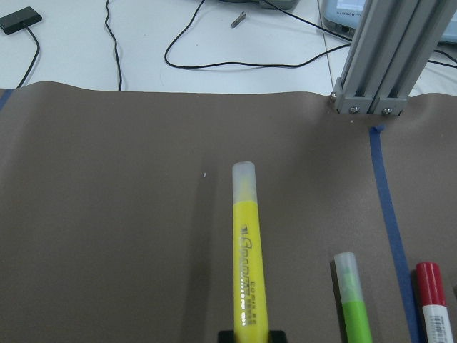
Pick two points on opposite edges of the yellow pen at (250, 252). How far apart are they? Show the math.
Actual span ~ 1.6 cm
Opposite edges: (233, 252), (261, 252)
Apparent span = 261 - 233 = 28 px
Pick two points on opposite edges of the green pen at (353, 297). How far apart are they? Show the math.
Actual span ~ 1.5 cm
Opposite edges: (341, 300), (362, 296)
Apparent span = sqrt((362 - 341)**2 + (300 - 296)**2) = 21 px
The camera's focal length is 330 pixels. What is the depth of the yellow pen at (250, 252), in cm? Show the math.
Depth = focal length * actual span / apparent span = 330 * 1.6 / 28 = 18.9 cm
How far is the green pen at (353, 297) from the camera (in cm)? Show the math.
Depth = focal length * actual span / apparent span = 330 * 1.5 / 21 = 23.6 cm
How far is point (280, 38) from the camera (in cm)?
60.6
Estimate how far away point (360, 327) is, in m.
0.223
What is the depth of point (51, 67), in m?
0.572
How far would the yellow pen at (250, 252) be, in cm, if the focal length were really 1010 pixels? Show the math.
Depth = focal length * actual span / apparent span = 1010 * 1.6 / 28 = 57.7 cm
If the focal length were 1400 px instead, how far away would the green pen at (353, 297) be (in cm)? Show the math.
Depth = focal length * actual span / apparent span = 1400 * 1.5 / 21 = 100.0 cm
